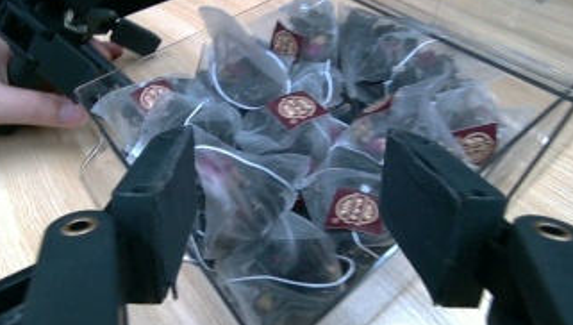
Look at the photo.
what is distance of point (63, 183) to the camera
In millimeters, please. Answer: 256 millimetres.
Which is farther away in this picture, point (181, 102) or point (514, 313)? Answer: Point (181, 102).
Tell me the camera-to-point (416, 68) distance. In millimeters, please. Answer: 185 millimetres.
